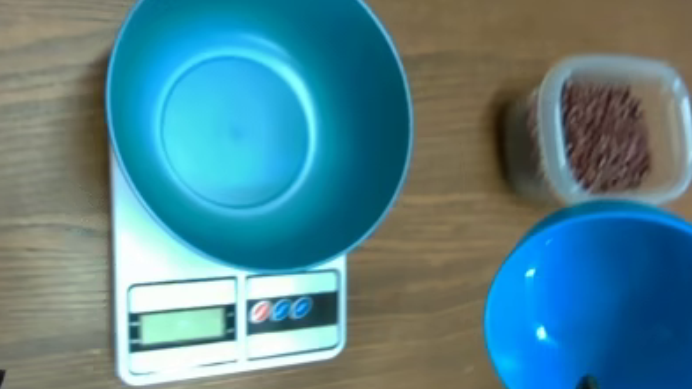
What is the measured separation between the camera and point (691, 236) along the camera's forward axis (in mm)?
205

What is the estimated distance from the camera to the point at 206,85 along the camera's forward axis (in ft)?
1.111

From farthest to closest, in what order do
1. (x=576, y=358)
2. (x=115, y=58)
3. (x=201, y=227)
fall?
(x=201, y=227) → (x=115, y=58) → (x=576, y=358)

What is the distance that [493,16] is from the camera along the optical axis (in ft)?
1.674

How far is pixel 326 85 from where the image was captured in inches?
14.25

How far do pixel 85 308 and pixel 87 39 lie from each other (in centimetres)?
16.6

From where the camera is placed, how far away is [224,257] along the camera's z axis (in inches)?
11.01

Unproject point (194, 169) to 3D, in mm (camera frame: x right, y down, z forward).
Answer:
(-90, -15, 333)

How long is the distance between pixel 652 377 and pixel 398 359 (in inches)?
9.05

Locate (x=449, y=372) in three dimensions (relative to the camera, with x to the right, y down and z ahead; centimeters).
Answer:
(8.1, 14.0, 45.5)

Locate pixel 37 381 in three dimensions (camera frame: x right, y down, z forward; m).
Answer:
(-0.179, 0.108, 0.312)

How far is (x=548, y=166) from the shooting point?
43.4 cm

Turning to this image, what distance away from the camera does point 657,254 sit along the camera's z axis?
220mm

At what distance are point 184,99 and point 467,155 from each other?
24.7 cm

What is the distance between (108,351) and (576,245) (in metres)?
0.266

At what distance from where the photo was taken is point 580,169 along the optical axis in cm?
46.9

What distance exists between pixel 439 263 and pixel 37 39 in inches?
12.74

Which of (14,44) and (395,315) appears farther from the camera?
(395,315)

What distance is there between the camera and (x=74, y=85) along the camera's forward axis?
1.111ft

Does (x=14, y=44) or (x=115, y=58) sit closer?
(x=115, y=58)

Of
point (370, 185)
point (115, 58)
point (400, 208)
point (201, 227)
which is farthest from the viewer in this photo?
point (400, 208)

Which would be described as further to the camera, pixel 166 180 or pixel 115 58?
pixel 166 180

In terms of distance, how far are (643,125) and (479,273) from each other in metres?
0.197
